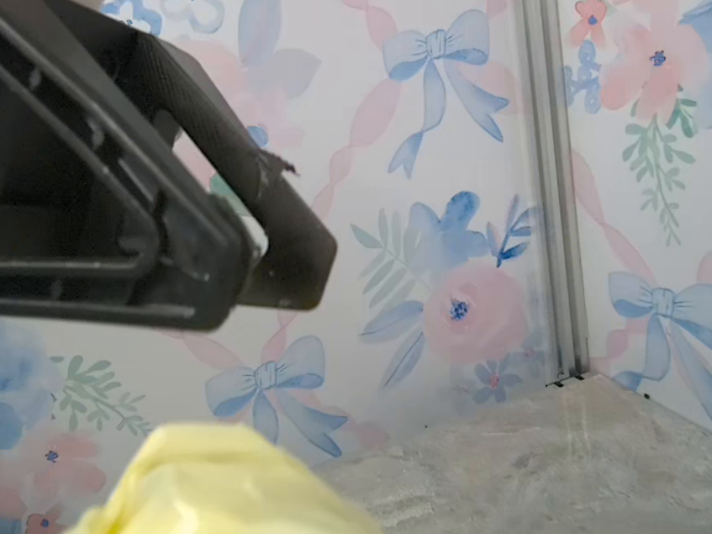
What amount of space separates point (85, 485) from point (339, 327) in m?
0.316

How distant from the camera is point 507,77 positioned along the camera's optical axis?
0.691 meters

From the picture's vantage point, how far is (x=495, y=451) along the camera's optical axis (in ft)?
2.040

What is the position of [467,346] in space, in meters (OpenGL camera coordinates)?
(0.132, -0.086, -0.748)

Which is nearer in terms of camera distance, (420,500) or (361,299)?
(420,500)

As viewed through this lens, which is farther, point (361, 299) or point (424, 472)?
point (361, 299)

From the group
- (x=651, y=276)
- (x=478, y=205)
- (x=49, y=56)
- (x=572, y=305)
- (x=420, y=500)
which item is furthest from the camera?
(x=572, y=305)

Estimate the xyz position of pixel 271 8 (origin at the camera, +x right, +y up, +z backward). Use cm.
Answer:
(-9.1, 25.3, -55.7)

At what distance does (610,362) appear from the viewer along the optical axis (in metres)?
0.745

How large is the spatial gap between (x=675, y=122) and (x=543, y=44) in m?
0.172

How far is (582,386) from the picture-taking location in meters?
0.711

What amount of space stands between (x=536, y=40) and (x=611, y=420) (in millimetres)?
397

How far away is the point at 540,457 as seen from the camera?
604 mm

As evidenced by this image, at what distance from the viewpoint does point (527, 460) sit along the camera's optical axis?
602 millimetres

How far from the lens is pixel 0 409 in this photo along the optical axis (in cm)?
55.4

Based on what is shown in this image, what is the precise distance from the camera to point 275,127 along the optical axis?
23.21 inches

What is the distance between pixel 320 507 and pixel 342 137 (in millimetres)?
550

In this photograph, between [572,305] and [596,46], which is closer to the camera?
[596,46]

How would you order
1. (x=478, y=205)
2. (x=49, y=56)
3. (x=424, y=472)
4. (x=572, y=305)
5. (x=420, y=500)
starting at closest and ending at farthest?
(x=49, y=56)
(x=420, y=500)
(x=424, y=472)
(x=478, y=205)
(x=572, y=305)

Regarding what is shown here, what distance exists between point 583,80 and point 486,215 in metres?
0.181

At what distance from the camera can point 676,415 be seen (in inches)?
25.42

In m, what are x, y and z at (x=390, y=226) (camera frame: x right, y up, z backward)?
(0.035, 0.048, -0.672)

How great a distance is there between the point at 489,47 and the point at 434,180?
16.3cm
